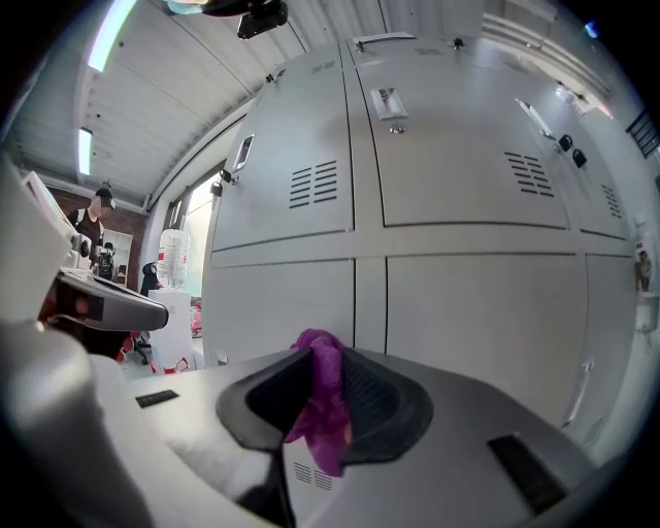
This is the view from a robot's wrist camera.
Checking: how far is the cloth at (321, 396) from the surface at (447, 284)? 0.141 m
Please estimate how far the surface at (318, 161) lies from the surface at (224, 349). 0.317 m
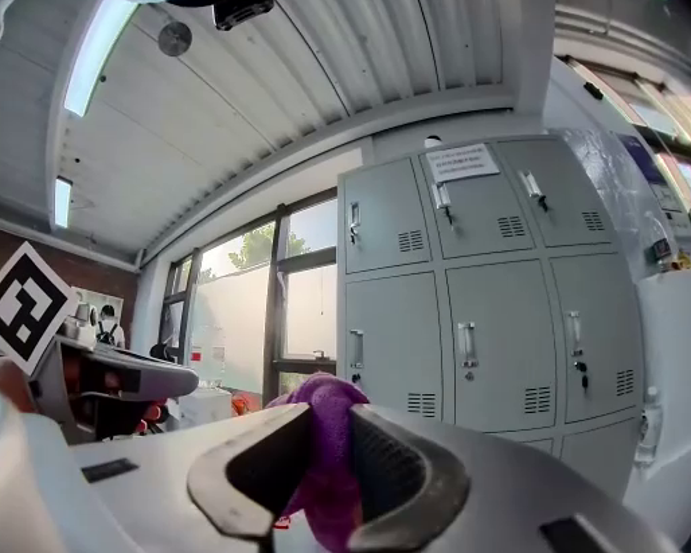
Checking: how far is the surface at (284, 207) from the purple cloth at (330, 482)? 2.130 m
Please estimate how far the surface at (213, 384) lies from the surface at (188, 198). 2.195 m
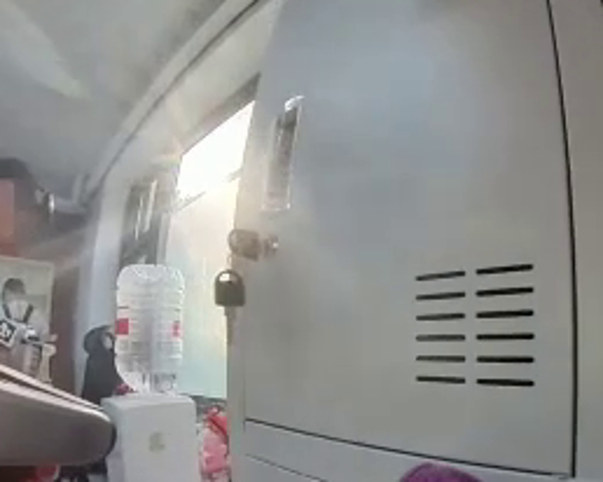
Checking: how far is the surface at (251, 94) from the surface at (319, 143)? 2.208 m
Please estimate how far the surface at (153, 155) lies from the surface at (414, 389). 3.477 m
